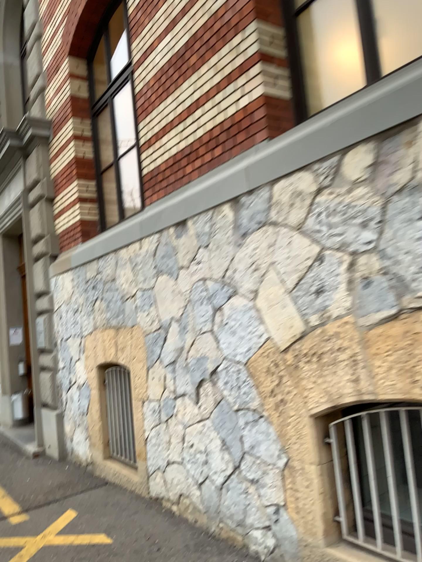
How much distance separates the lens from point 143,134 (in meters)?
4.37

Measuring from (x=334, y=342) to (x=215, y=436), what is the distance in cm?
135

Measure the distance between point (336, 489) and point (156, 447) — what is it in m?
1.99

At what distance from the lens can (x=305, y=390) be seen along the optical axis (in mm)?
2537

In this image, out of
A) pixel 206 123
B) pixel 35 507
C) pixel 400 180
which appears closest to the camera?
pixel 400 180

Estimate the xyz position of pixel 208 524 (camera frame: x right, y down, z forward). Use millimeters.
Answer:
(-9, 1806, 3371)

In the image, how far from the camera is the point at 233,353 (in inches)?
121

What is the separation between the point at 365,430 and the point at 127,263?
8.89ft

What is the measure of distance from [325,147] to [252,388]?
4.89ft

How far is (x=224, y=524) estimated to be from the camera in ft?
10.6

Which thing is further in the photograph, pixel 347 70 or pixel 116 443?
pixel 116 443

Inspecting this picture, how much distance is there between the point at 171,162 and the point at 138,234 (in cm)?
75

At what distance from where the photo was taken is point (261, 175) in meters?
2.79

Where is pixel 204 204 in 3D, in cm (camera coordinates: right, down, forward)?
(-4, -50, 331)

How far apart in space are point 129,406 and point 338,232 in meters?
3.14

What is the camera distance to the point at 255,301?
2855mm

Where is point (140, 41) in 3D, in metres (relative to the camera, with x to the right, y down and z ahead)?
(-0.66, -2.21, 4.41)

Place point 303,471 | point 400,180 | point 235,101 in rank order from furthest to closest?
point 235,101
point 303,471
point 400,180

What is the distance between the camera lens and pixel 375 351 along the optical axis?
215cm

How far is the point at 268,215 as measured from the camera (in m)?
2.75

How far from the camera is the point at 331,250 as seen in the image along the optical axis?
7.75ft

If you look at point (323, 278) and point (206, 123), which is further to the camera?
point (206, 123)

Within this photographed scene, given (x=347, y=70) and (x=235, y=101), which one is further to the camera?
(x=235, y=101)
